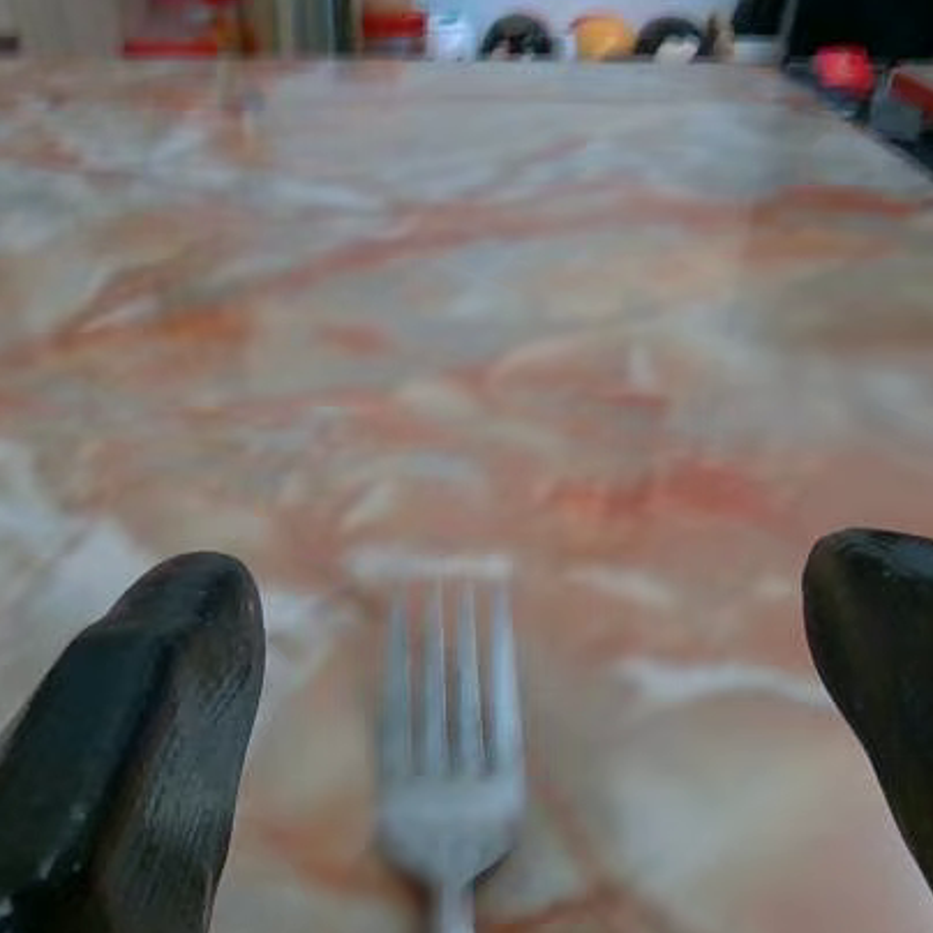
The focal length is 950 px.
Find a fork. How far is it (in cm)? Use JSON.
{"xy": [446, 760], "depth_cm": 16.0}
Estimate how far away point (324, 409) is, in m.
0.27
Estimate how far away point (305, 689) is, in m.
0.17
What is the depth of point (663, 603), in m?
0.20
